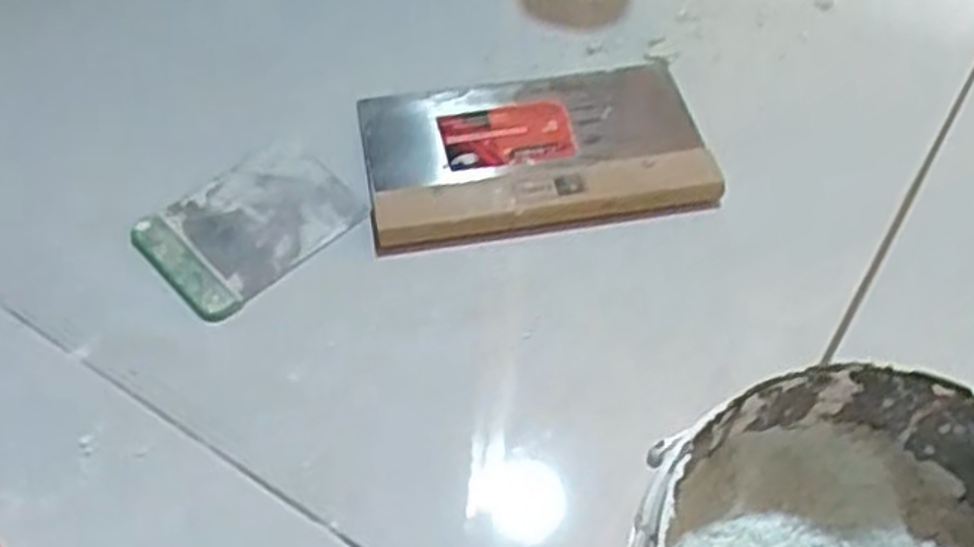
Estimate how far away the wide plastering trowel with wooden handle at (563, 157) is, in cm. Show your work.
Edge pixels: (368, 182), (702, 137)
Actual size ≈ 19.8 cm
Size in the image = √((702 - 368)² + (182 - 137)²) = 337 px
Focal length ≈ 980 px
Distance = focal length · actual size / size in the image = 980 · 19.8 / 337 = 57.6 cm
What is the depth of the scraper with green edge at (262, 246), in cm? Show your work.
Edge pixels: (167, 282), (326, 165)
Actual size ≈ 11.2 cm
Size in the image = √((326 - 167)² + (282 - 165)²) = 197 px
Distance = focal length · actual size / size in the image = 980 · 11.2 / 197 = 55.7 cm
